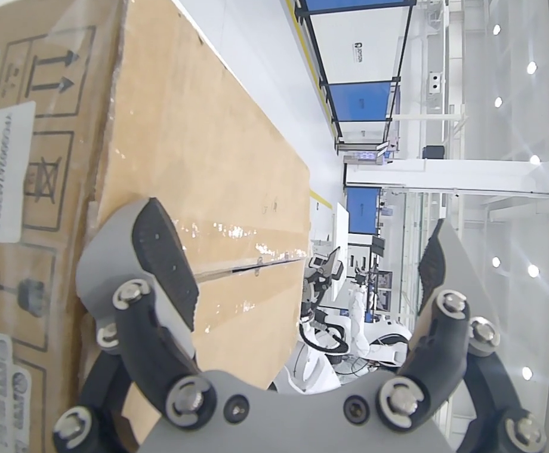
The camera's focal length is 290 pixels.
- From the camera, how far is pixel (212,388) (cm)? Answer in JSON.
- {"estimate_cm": 6.4}
- Which object has the greater depth, pixel (474,123) or pixel (138,76)? Answer in JSON.
- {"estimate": "pixel (474,123)"}
- Estimate depth: pixel (444,267). Measure in cm. Answer in JSON.
- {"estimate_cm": 9.0}
- the camera and pixel (456,307) less than 20 cm apart? Answer in JSON.
- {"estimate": true}
- Which is the more distant of pixel (538,186) and pixel (116,18)? Answer in JSON.
- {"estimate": "pixel (538,186)"}
